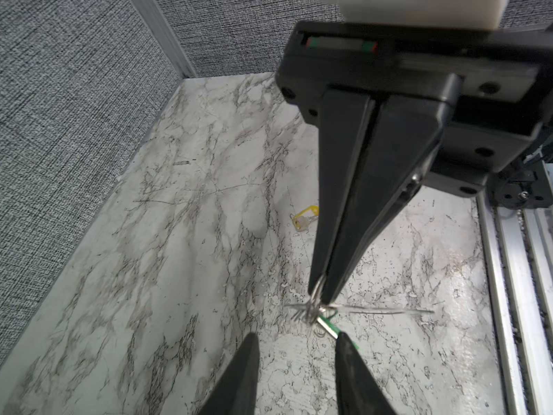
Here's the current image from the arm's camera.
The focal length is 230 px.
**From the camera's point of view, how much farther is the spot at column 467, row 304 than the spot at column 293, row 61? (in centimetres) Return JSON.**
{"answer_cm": 16.4}

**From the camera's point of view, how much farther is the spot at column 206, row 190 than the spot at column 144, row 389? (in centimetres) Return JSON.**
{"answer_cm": 14.7}

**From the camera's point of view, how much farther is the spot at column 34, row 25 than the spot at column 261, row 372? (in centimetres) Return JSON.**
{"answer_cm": 16.8}

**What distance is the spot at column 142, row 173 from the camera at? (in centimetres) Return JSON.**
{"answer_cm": 55.7}

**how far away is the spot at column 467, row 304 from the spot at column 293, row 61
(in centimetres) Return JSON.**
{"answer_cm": 32.7}

